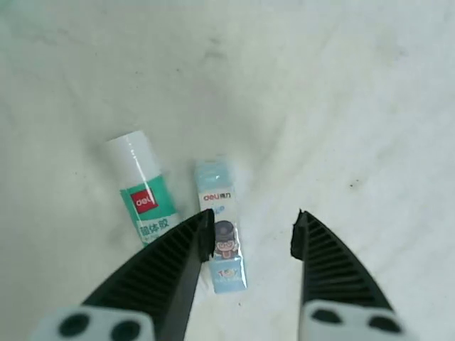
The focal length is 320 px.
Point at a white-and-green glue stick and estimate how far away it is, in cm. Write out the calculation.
Location: (142, 186)
Edges: (121, 194), (164, 178)
Apparent size = sqrt((164 - 121)^2 + (194 - 178)^2) = 46 px
True size: about 2.0 cm
Depth = focal length * true size / apparent size = 320 * 2.0 / 46 = 13.9 cm
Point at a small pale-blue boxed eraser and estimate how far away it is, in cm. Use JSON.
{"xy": [222, 241], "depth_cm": 15.1}
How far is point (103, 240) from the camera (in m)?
0.157
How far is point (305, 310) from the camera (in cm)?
7.6
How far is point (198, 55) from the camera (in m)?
0.146
